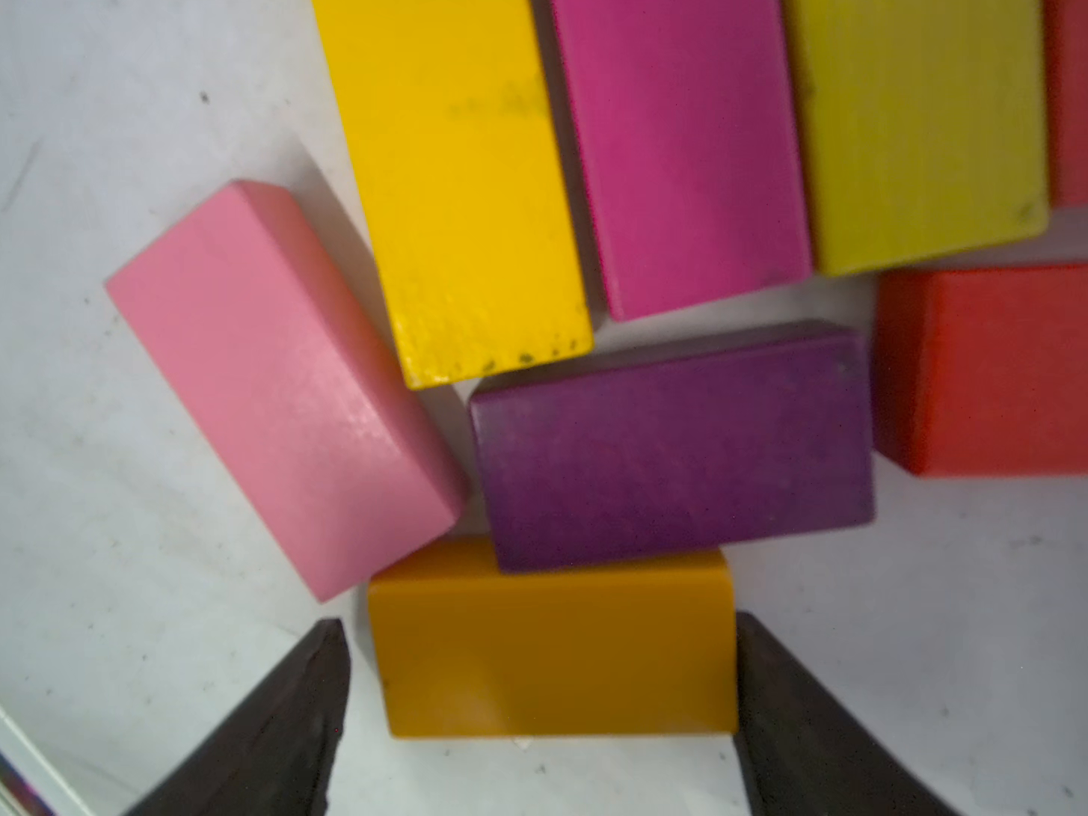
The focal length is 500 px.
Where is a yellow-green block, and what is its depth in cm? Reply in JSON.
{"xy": [924, 90], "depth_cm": 6.5}
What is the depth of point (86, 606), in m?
0.107
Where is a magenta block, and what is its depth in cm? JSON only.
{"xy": [675, 113], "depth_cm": 6.8}
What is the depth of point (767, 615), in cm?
9.6
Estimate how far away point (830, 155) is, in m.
0.068
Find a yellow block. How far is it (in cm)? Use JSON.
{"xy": [449, 151], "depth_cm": 7.2}
